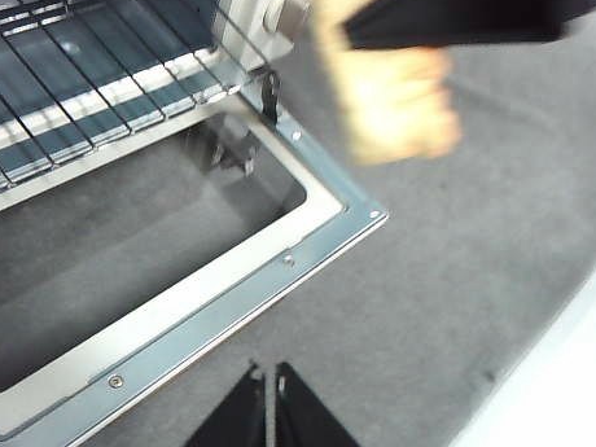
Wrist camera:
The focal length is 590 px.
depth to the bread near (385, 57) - 21.1cm
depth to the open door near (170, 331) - 30.3cm
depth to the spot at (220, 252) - 38.9cm
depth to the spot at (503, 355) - 41.6cm
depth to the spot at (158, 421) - 31.6cm
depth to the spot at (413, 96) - 21.8cm
